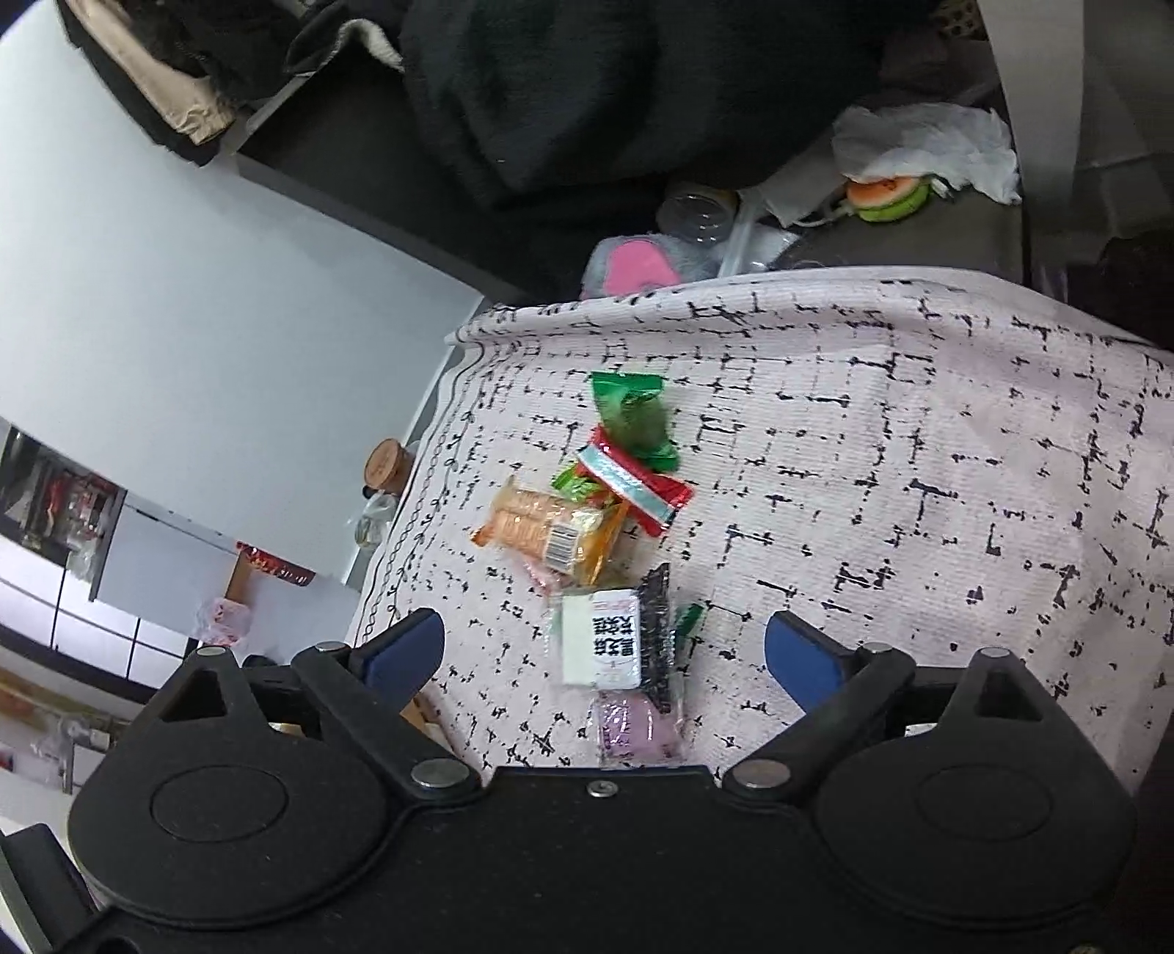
Operator: From this vantage point, how far off is the green snack packet at [629, 405]?
Robot: ~306 millimetres
Operator: What's the grasp width for the green snack packet at [629, 405]?
Robot: ~38 millimetres
Operator: In this picture, how far from the camera is the white patterned cloth?
Robot: ~213 millimetres
